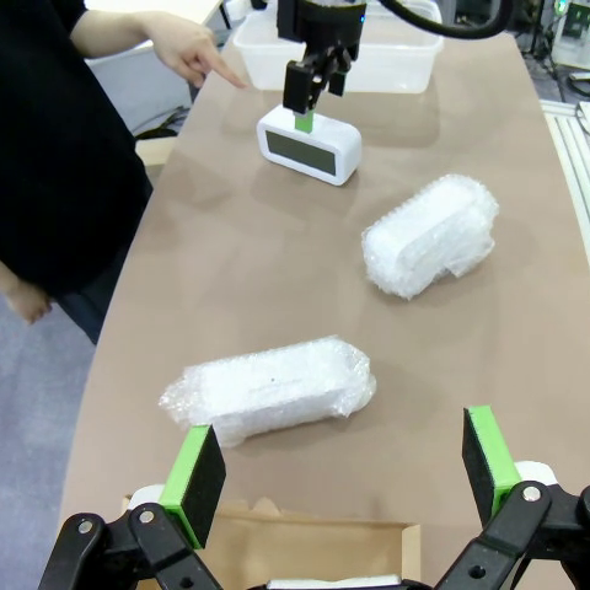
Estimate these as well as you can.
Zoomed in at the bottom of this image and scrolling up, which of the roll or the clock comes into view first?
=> the roll
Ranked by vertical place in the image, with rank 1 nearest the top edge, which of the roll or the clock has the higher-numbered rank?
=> the roll
